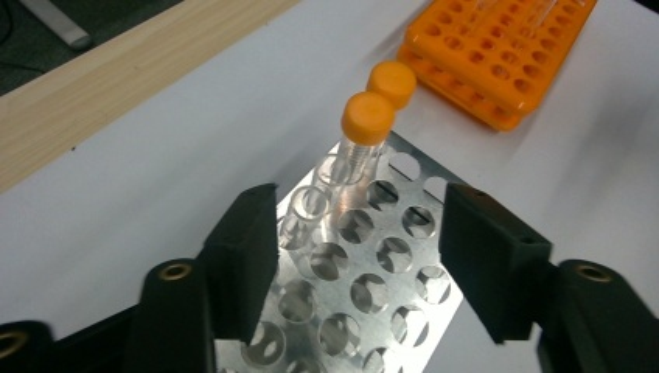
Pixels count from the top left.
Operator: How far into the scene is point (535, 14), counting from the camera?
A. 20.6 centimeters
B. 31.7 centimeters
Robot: B. 31.7 centimeters
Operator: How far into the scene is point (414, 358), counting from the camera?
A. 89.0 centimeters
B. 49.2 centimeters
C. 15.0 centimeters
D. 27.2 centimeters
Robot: C. 15.0 centimeters
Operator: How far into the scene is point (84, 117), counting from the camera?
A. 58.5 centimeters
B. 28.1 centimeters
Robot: B. 28.1 centimeters
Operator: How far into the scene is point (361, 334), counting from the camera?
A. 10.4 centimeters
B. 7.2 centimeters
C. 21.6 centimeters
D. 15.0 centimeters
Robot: D. 15.0 centimeters
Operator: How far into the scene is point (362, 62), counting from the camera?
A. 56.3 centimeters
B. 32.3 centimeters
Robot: B. 32.3 centimeters
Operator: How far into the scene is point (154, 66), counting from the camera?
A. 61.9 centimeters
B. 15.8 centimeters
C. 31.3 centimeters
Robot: C. 31.3 centimeters
